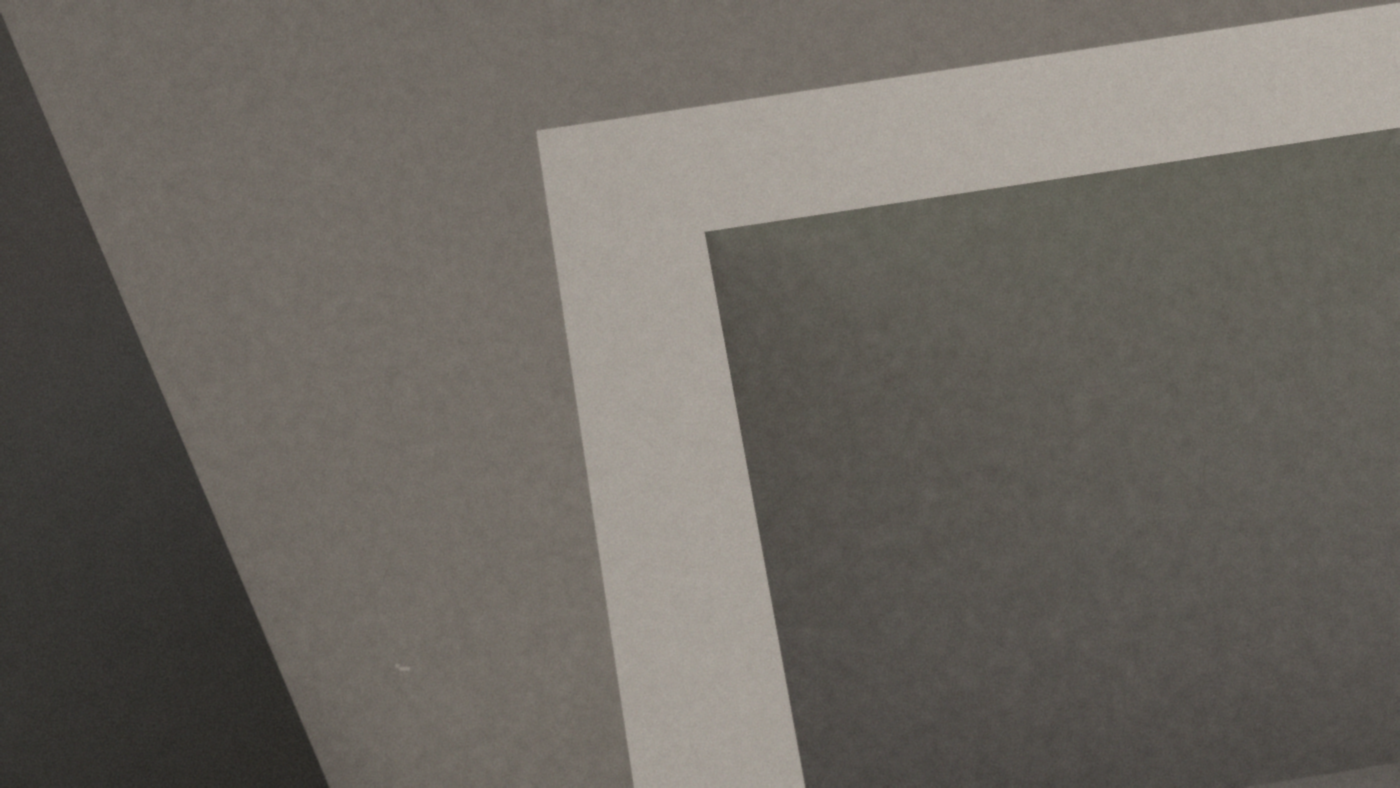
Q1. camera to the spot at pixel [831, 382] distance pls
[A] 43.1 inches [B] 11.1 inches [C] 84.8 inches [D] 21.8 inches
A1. [B] 11.1 inches

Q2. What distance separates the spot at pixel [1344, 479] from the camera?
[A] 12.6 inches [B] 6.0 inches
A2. [A] 12.6 inches

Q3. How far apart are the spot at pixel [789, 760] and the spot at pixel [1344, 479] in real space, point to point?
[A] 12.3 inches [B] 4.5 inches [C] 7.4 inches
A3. [B] 4.5 inches

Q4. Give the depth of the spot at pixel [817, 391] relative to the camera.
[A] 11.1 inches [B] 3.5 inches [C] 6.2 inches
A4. [A] 11.1 inches

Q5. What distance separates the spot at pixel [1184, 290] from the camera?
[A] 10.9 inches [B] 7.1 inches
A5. [A] 10.9 inches

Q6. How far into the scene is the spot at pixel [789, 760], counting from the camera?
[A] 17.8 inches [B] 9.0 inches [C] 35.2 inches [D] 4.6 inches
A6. [B] 9.0 inches

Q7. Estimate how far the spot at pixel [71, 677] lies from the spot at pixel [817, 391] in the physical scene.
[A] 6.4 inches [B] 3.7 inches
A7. [B] 3.7 inches

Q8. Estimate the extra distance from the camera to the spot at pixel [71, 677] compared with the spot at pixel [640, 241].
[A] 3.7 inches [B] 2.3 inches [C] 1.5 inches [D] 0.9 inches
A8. [B] 2.3 inches

